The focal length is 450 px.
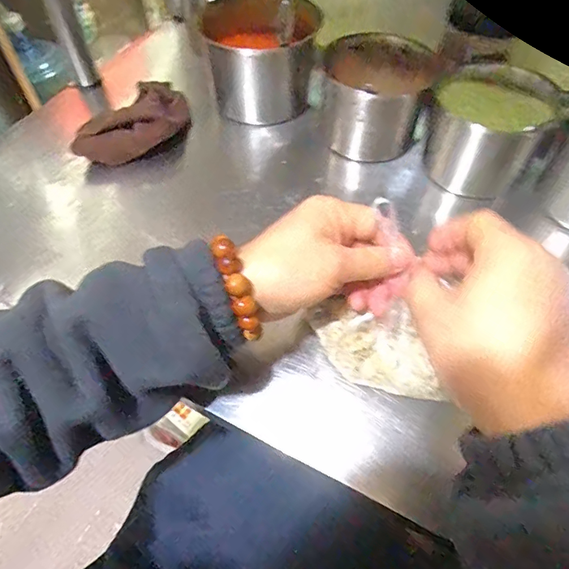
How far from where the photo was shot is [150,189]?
1.890ft

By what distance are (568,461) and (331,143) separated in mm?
486

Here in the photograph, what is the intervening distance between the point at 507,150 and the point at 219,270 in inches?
14.83

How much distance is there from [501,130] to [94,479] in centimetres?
109.5

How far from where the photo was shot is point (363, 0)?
707mm

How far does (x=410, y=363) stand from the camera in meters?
0.332

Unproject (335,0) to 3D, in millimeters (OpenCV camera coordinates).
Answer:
(80, -446, 701)

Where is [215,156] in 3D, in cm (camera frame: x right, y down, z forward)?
(-9.5, -17.4, 61.0)

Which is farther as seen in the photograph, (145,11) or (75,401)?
(145,11)

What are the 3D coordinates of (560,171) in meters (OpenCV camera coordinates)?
(0.301, -0.123, 0.487)

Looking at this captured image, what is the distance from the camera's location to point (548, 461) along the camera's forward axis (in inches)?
7.20

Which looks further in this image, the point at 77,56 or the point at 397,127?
the point at 77,56

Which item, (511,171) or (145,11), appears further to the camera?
(145,11)

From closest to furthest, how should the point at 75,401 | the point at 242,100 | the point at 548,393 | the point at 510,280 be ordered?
the point at 548,393 → the point at 510,280 → the point at 75,401 → the point at 242,100

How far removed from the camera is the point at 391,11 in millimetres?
739

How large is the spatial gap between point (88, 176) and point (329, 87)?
315 millimetres

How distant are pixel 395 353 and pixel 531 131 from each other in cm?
29.8

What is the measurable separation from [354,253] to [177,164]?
358 mm

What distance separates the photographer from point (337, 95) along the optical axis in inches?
20.89

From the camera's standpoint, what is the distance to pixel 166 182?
1.918 ft

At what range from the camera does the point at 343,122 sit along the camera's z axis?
0.551 metres

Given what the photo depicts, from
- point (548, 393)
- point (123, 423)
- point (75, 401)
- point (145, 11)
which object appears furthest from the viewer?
point (145, 11)

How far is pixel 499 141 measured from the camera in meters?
0.485
